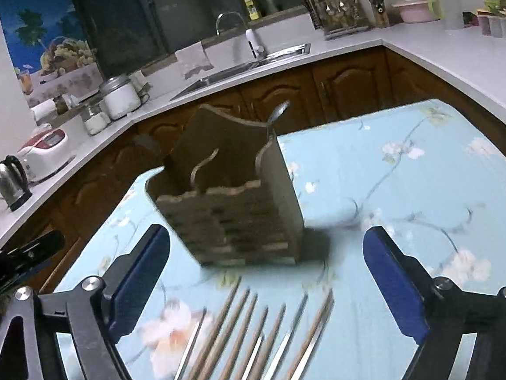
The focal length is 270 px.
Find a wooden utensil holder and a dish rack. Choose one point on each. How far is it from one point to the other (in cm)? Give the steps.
Wooden utensil holder: at (233, 199), depth ≈ 26.0 cm
Dish rack: at (336, 5), depth ≈ 132.9 cm
Difference across the image ≈ 97.3 cm
Depth difference = 132.9 − 26.0 = 106.9 cm
Straight-line distance = √(difference across the image² + depth difference²) = √(97.3² + 106.9²) = 144.6 cm
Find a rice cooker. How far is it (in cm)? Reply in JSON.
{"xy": [46, 148], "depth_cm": 99.1}
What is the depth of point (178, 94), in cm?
157.7
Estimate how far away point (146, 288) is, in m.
0.084
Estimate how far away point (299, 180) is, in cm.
43.7
